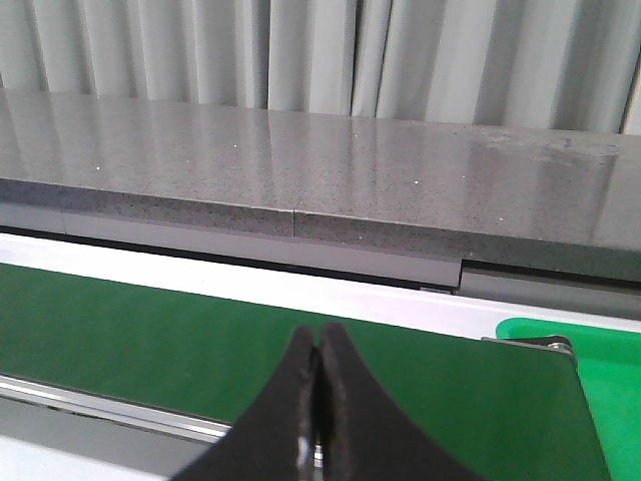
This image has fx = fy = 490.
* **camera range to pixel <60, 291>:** 51 cm.
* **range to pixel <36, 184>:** 72 cm.
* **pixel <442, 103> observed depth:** 117 cm.
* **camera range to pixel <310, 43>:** 118 cm.
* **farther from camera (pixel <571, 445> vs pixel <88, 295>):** Pixel <88, 295>.
